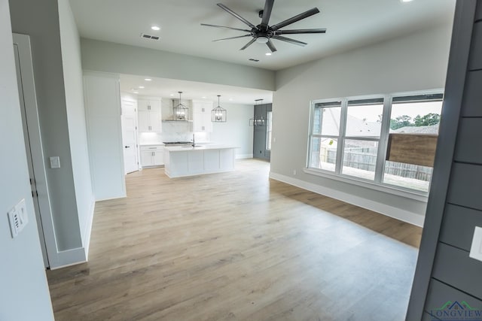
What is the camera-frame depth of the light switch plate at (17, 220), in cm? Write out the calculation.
Edge pixels: (24, 198), (12, 237)
Real size parallel to the image plane ≈ 17.5 cm
Size in the image = sqrt((24 - 12)^2 + (237 - 198)^2) = 41 px
Focal length ≈ 220 px
Distance = focal length * real size / size in the image = 220 * 17.5 / 41 = 93.9 cm
